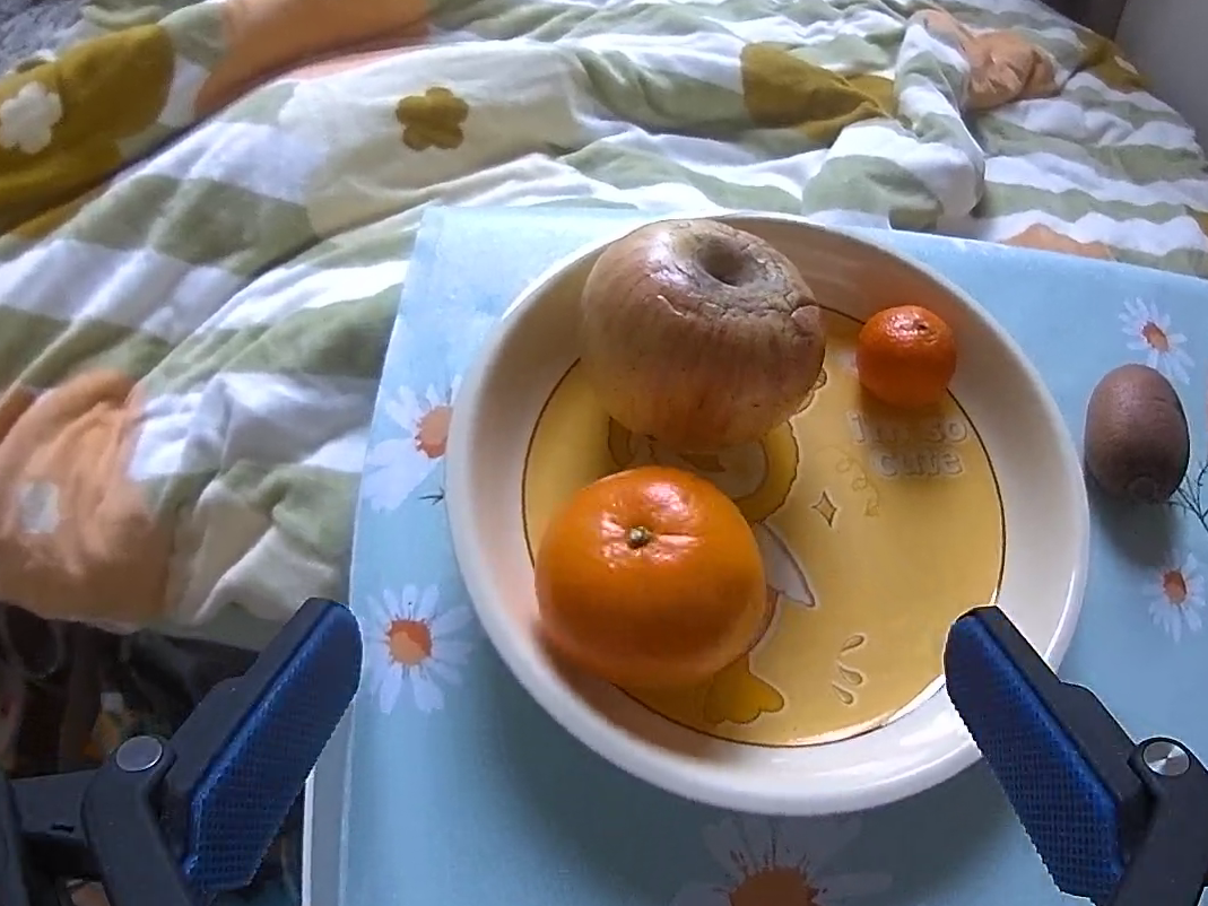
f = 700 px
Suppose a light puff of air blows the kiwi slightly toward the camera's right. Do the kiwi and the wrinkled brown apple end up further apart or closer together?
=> further apart
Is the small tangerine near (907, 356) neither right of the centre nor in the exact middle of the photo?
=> no
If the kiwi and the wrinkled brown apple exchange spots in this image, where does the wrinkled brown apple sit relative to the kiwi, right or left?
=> right
